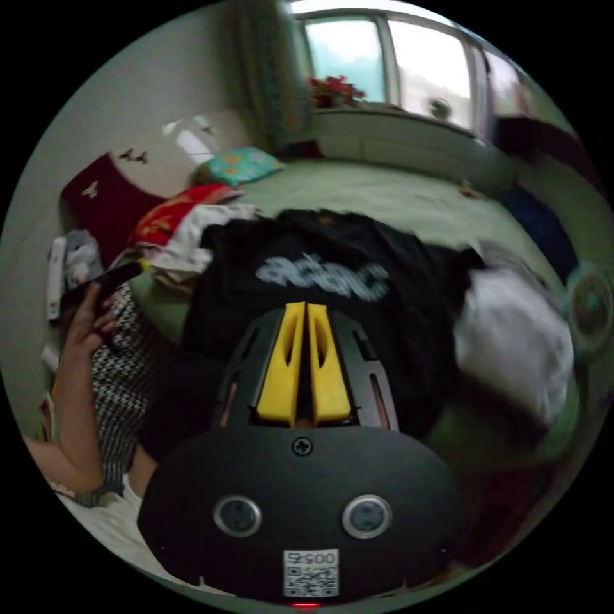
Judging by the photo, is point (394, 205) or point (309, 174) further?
point (309, 174)

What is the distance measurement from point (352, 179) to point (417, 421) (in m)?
1.122

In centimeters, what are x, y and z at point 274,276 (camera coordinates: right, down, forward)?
(-8.7, -8.8, 43.4)

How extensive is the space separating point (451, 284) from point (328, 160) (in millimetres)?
1550

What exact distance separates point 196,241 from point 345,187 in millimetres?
724

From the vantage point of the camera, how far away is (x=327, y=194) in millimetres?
707

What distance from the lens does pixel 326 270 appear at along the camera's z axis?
42.5 centimetres

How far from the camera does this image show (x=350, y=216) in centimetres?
51.7

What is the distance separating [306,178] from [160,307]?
100.5 centimetres

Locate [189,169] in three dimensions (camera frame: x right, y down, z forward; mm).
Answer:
(-802, -952, 816)

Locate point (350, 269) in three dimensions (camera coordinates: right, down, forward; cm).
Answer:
(9.9, -10.2, 41.7)

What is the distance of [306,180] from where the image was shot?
0.876 meters

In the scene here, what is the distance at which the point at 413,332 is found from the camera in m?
0.303

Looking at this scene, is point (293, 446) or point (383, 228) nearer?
point (293, 446)

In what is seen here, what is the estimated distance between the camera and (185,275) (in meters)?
0.426

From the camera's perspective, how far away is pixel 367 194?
2.267ft

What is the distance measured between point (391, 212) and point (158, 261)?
828 mm

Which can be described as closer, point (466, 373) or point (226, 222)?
point (466, 373)

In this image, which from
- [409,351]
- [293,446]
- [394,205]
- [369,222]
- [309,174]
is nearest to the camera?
[293,446]

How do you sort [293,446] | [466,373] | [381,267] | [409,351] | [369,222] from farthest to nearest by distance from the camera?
[369,222] → [381,267] → [409,351] → [466,373] → [293,446]

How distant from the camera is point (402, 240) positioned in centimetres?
43.3

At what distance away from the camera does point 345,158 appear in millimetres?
1259

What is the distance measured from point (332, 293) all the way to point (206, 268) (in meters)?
0.321
